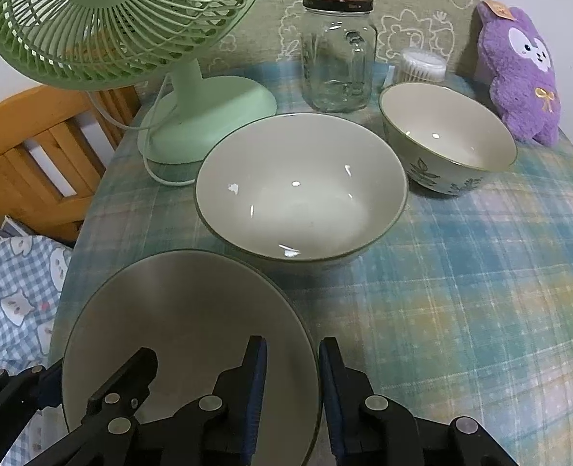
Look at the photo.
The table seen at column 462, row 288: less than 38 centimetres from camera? yes
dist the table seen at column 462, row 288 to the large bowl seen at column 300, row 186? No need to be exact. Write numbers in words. fifteen centimetres
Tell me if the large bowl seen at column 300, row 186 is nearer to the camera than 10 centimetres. no
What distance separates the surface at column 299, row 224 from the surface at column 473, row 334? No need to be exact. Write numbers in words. fifteen centimetres
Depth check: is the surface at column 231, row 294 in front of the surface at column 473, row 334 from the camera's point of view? yes
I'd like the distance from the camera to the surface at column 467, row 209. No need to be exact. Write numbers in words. twenty-four centimetres
